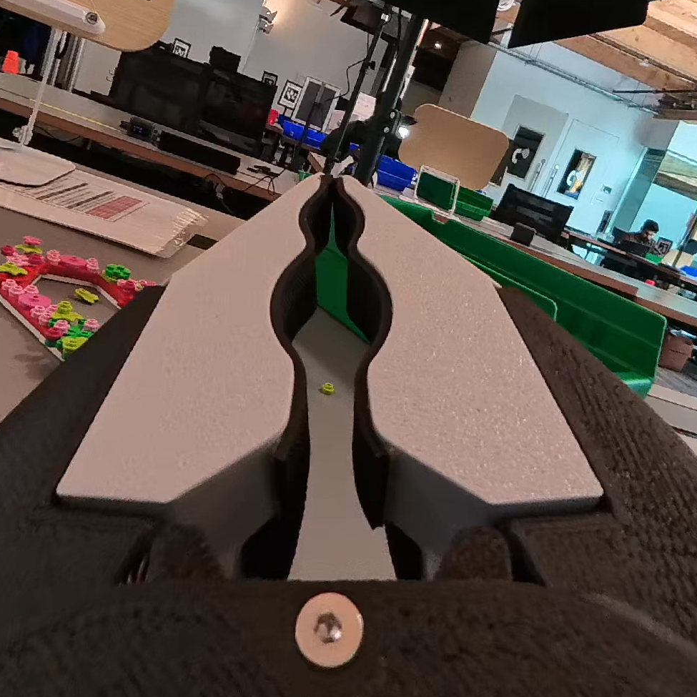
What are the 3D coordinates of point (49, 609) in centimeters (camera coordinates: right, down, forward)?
(-2.9, 2.4, 6.1)

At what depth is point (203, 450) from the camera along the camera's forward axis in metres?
0.074

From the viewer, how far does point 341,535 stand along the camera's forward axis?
0.261 m

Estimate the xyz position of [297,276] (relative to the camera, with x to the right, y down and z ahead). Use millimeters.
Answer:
(-9, -14, 101)

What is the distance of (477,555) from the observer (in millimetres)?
65

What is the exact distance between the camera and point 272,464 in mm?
74

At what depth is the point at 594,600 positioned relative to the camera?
63mm

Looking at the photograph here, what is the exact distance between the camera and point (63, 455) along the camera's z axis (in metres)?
0.073

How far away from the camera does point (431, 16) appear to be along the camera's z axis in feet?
2.090

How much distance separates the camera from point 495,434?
0.248 feet

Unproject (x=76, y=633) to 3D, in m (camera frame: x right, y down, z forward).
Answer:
(-0.024, 0.023, 0.056)

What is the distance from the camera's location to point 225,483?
0.234 feet
